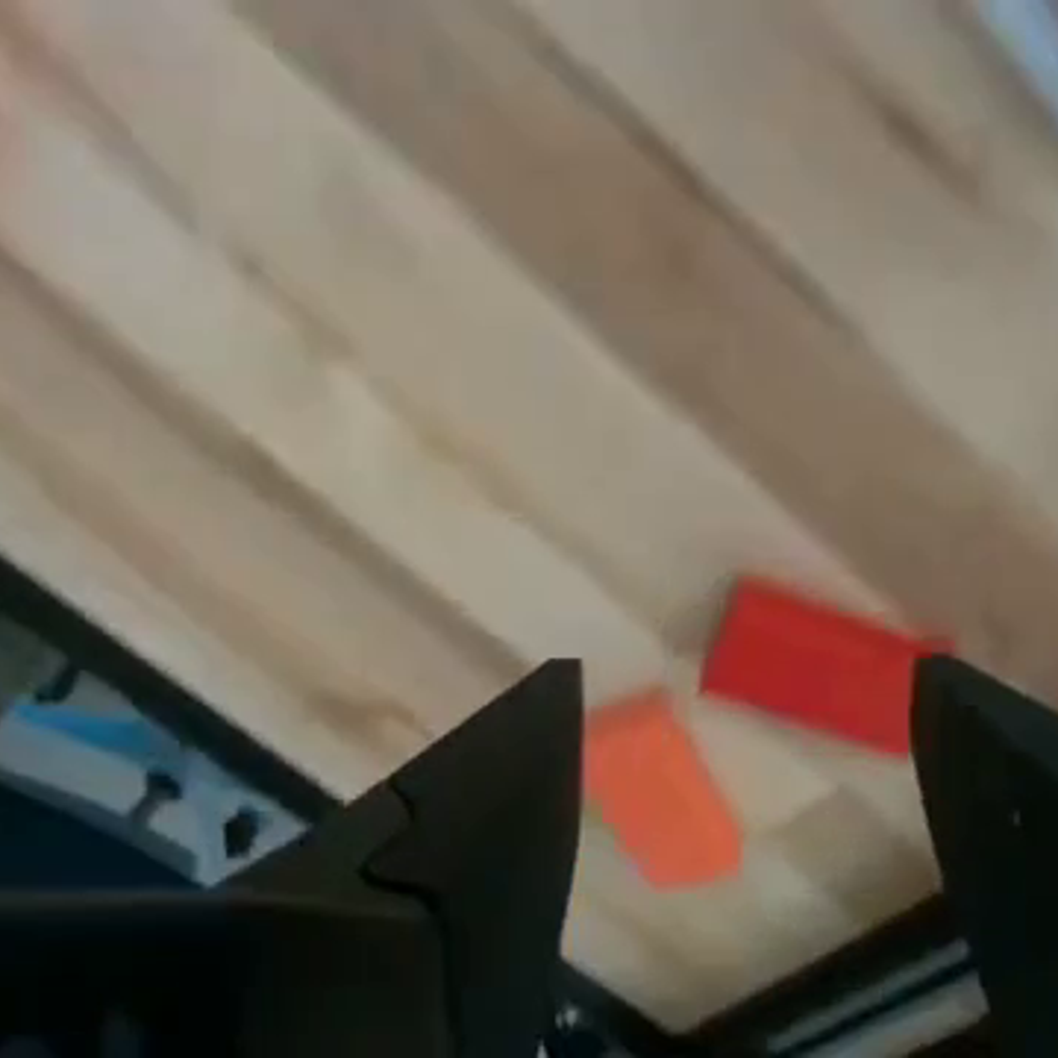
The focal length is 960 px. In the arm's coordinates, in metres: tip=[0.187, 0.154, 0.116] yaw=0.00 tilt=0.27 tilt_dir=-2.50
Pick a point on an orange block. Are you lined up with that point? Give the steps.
Orange block: at (656, 792)
Going straight down, the gripper lands at: (840, 330)
Error right in the picture: about -0.041 m
Error up in the picture: about -0.143 m
Picture right, in the arm's axes = (cos(yaw), sin(yaw)) = (cos(0.00), sin(0.00)) = (1.000, 0.000)
Picture up, in the arm's axes = (-sin(yaw), cos(yaw)) = (0.000, 1.000)
Move = error right * picture right + error up * picture up = -0.041 * (1.000, 0.000) + (-0.143) * (0.000, 1.000) = (-0.041, -0.143) m
New position = tip + move = (0.187, 0.154) + (-0.041, -0.143) = (0.146, 0.011) m
Distance to move = sqrt((-0.041)^2 + (-0.143)^2) = 0.149 m
Lined up (within 0.02 m)? 0.149 >= 0.02, so no
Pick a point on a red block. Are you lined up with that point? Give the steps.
Red block: at (824, 662)
Going straight down, the gripper lands at: (840, 330)
Error right in the picture: about 0.005 m
Error up in the picture: about -0.085 m
Picture right, in the arm's axes = (cos(yaw), sin(yaw)) = (cos(0.00), sin(0.00)) = (1.000, 0.000)
Picture up, in the arm's axes = (-sin(yaw), cos(yaw)) = (0.000, 1.000)
Move = error right * picture right + error up * picture up = 0.005 * (1.000, 0.000) + (-0.085) * (0.000, 1.000) = (0.005, -0.085) m
New position = tip + move = (0.187, 0.154) + (0.005, -0.085) = (0.192, 0.069) m
Distance to move = sqrt(0.005^2 + (-0.085)^2) = 0.085 m
Lined up (within 0.02 m)? 0.085 >= 0.02, so no
